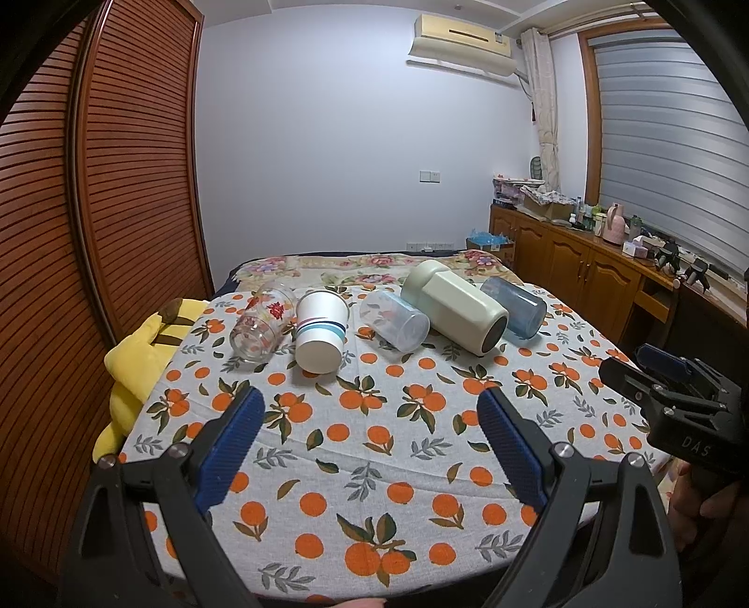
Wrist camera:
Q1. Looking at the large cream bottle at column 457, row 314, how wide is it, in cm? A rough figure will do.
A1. approx. 7 cm

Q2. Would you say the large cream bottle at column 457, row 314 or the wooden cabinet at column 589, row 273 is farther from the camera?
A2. the wooden cabinet

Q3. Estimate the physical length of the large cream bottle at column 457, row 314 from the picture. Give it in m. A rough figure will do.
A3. approx. 0.15 m

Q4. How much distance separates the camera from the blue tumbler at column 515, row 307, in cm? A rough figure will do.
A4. approx. 38 cm

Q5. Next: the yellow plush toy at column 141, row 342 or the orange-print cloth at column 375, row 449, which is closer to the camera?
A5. the orange-print cloth

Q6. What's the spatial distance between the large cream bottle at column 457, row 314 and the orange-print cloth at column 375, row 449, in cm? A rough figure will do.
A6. approx. 19 cm

